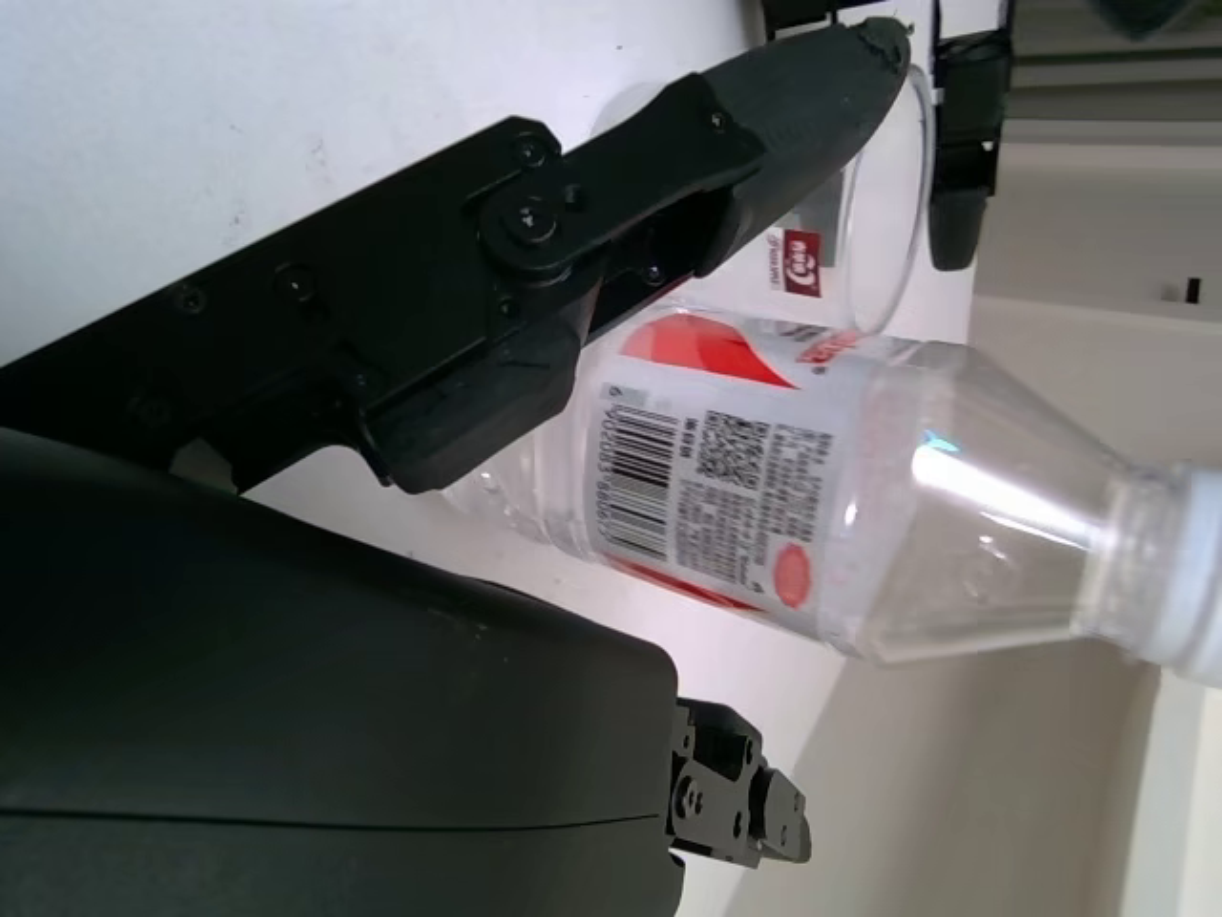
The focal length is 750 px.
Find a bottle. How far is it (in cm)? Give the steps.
Position in the image: (860, 514)
Edges: (837, 648), (880, 337)
Apparent size = sqrt((880 - 837)^2 + (648 - 337)^2) = 314 px
Real size: about 5.4 cm
Depth = focal length * real size / apparent size = 750 * 5.4 / 314 = 12.9 cm
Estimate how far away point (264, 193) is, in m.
0.140
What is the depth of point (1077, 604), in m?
0.116
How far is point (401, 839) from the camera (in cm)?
6.2
